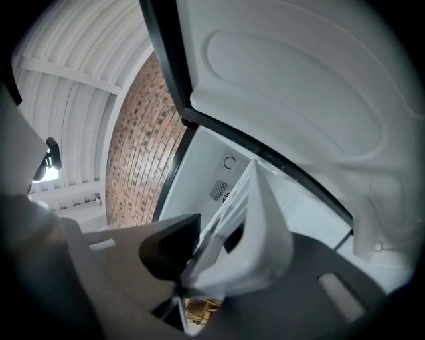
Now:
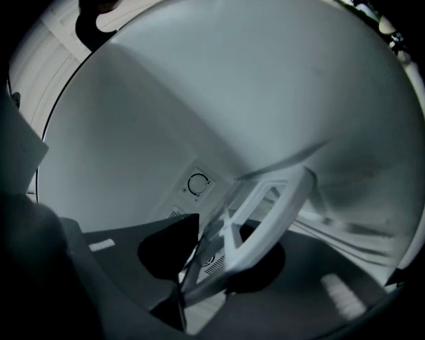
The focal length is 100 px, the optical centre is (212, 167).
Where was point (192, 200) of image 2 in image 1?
[228, 172]
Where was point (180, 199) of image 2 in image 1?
[221, 172]
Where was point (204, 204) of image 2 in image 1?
[235, 173]
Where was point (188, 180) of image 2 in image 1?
[224, 161]
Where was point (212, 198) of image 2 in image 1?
[238, 170]
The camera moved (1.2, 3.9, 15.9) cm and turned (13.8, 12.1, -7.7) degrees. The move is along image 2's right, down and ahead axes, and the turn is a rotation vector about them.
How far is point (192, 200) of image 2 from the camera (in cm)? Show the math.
In image 1: (228, 172)
Lens distortion: small
Without the rotation = (228, 172) rotated by (-13.8, -12.1, 7.7) degrees = (204, 198)
Shift in x = 204 - 192 = 12 px
Pixels from centre = 204 - 212 = -8 px
Depth = (focal length × move right - pixels from centre × move ahead) / shift = (100 × 1.2 - (-8) × 15.9) / 12 = (120 - (-127.2)) / 12 = 247.2 / 12 = 20.6 cm
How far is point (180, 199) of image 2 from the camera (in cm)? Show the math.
In image 1: (221, 172)
Lens distortion: small
Without the rotation = (221, 172) rotated by (-13.8, -12.1, 7.7) degrees = (197, 197)
Shift in x = 197 - 180 = 17 px
Pixels from centre = 197 - 212 = -15 px
Depth = (focal length × move right - pixels from centre × move ahead) / shift = (100 × 1.2 - (-15) × 15.9) / 17 = (120 - (-238.5)) / 17 = 358.5 / 17 = 21.1 cm
